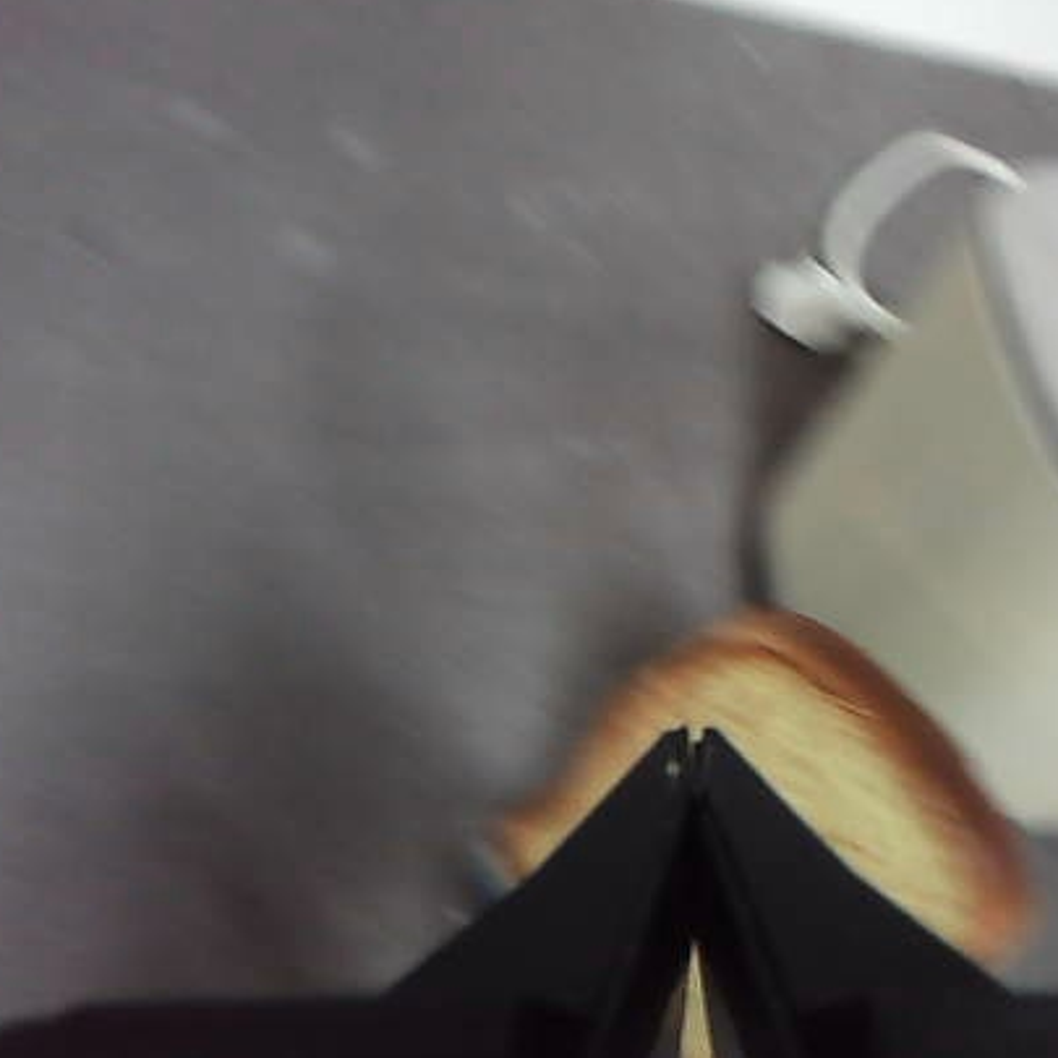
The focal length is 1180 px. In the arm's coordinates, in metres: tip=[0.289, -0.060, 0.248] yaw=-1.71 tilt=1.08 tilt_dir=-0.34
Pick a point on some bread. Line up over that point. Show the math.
Bread: pixel (842, 753)
Spot straight below the gripper: below the image
Error right in the image ≈ 0.073 m
Error up in the image ≈ 0.066 m
Image right, in the arm's axes = (cos(yaw), sin(yaw)) = (cos(-1.71), sin(-1.71)) = (-0.139, -0.990)
Image up, in the arm's axes = (-sin(yaw), cos(yaw)) = (0.990, -0.139)
Move = error right × image right + error up × image up = 0.073 × (-0.139, -0.990) + 0.066 × (0.990, -0.139) = (0.055, -0.081) m
New position = tip + move = (0.289, -0.060) + (0.055, -0.081) = (0.344, -0.141) m
Length of the move = √(0.055² + (-0.081)²) = 0.098 m
Already lined up (within 0.02 m)? 0.098 ≥ 0.02, so no
